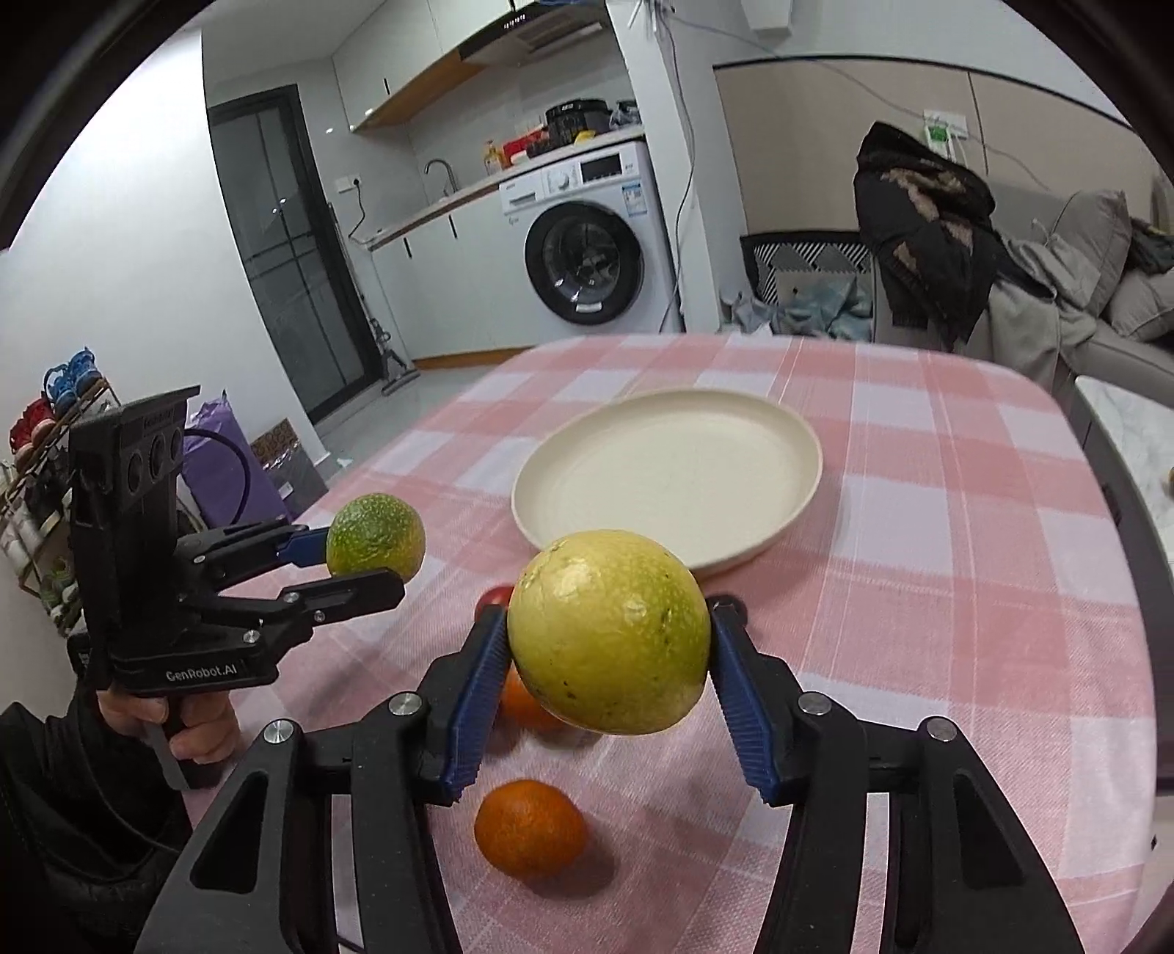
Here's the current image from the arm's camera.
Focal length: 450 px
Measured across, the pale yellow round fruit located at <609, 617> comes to 50 mm.
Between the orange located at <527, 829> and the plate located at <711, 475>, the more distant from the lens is the plate.
